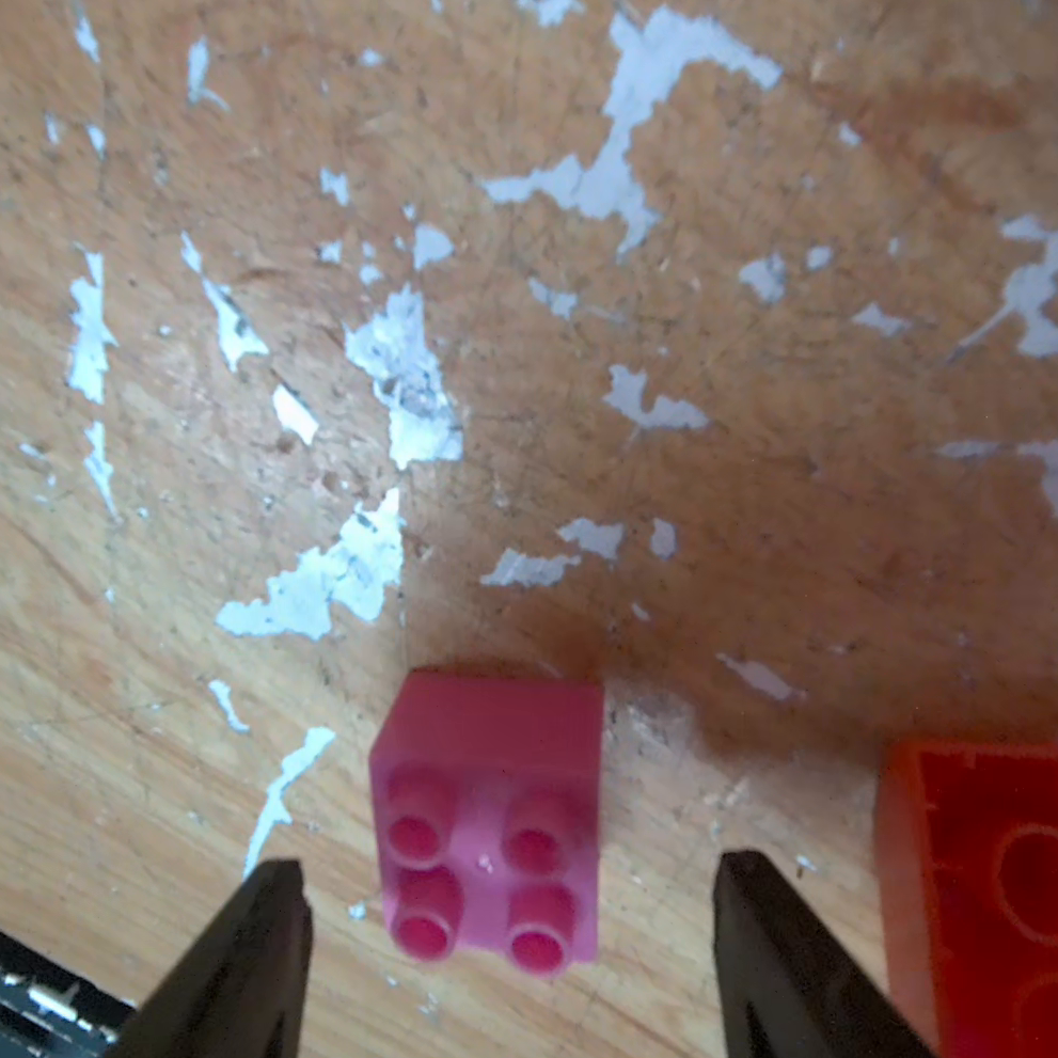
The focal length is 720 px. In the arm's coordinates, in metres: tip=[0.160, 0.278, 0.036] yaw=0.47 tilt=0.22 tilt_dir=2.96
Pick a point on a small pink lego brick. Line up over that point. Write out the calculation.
Small pink lego brick: at (485, 761)
Going straight down, the gripper lands at: (516, 887)
Offset right in the image ≈ -0.006 m
Offset up in the image ≈ 0.015 m
Image right, in the arm's axes = (cos(yaw), sin(yaw)) = (cos(0.47), sin(0.47)) = (0.892, 0.453)
Image up, in the arm's axes = (-sin(yaw), cos(yaw)) = (-0.453, 0.892)
Move = offset right × image right + offset up × image up = -0.006 × (0.892, 0.453) + 0.015 × (-0.453, 0.892) = (-0.012, 0.011) m
Goal = tip + move = (0.160, 0.278) + (-0.012, 0.011) = (0.148, 0.289) m
Distance to move = √((-0.012)² + 0.011²) = 0.016 m
Lined up to begin with (within 0.02 m)? 0.016 < 0.02, so yes
